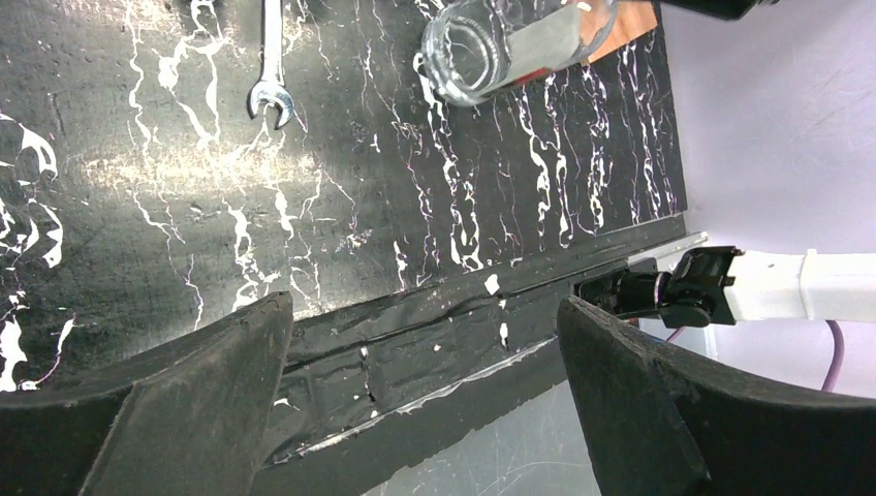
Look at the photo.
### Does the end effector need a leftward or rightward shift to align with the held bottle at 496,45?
Right

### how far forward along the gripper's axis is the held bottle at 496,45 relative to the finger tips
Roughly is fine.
33 cm

